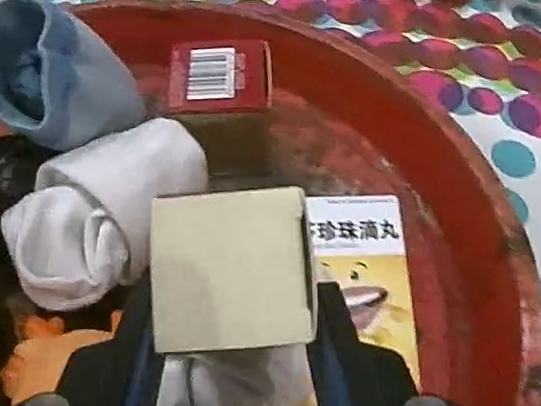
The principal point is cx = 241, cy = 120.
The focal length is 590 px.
Q1. Could you estimate the x, y, z coordinates of the blue sock relative to the camera? I'd like them in mm, and the axes are x right, y down, z forward.
A1. (-67, -23, 209)

